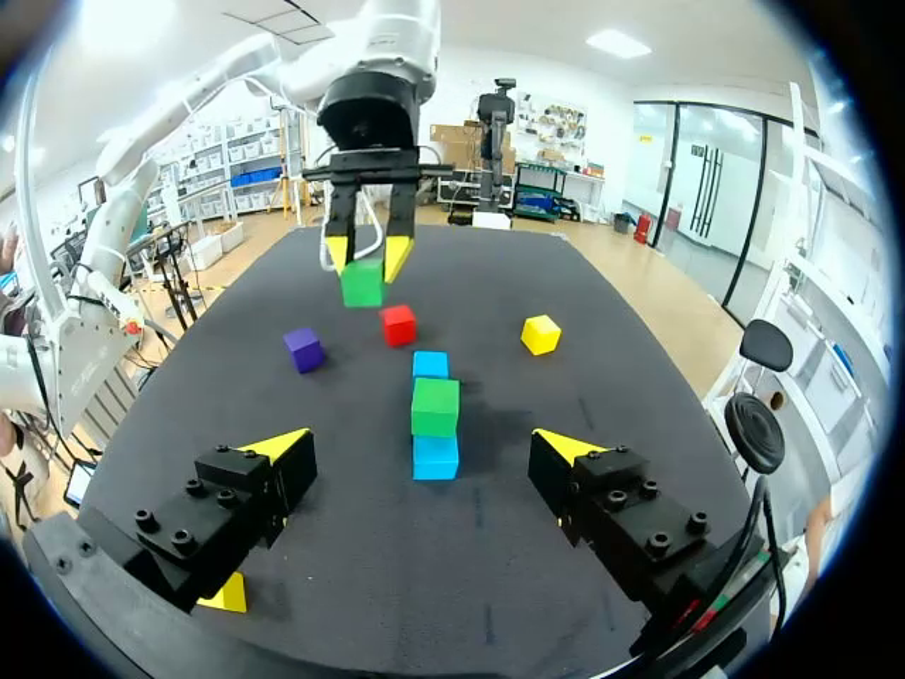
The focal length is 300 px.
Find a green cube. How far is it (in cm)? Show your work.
Pixel: (434, 402)
Endpoints: (435, 379), (435, 436)
Apparent size = 436 - 379 = 57 px
Physical size ≈ 3.9 cm
Distance from the camera = focal length * physical size / apparent size = 300 * 3.9 / 57 = 20.5 cm
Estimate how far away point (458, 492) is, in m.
0.191
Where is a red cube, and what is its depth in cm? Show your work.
Pixel: (398, 317)
Endpoints: (396, 306), (403, 345)
Apparent size = sqrt((403 - 396)^2 + (345 - 306)^2) = 40 px
Physical size ≈ 4.3 cm
Distance from the camera = focal length * physical size / apparent size = 300 * 4.3 / 40 = 32.2 cm
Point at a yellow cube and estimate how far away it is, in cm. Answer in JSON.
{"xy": [542, 333], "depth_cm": 30.5}
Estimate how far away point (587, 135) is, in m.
3.375
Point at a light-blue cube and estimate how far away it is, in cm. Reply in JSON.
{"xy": [434, 456], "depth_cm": 18.7}
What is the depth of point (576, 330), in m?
0.362
